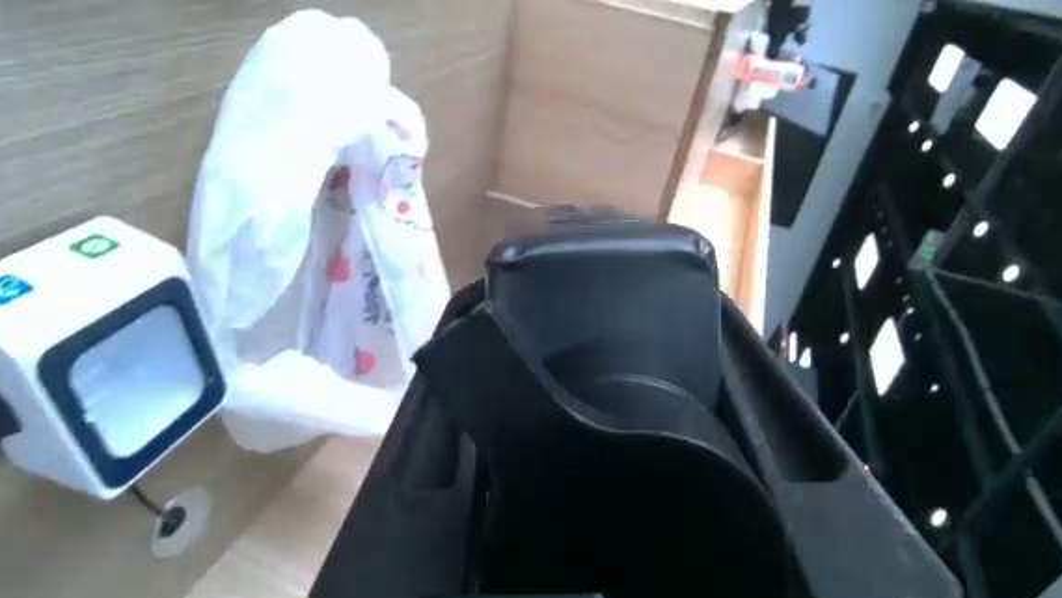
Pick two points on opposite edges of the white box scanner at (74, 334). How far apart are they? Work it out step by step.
Physical size ≈ 12.9 cm
Edges: (35, 244), (136, 477)
Apparent size = √((136 - 35)² + (477 - 244)²) = 254 px
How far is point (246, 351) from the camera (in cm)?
47.3
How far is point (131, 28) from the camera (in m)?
0.313
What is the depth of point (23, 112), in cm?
28.0
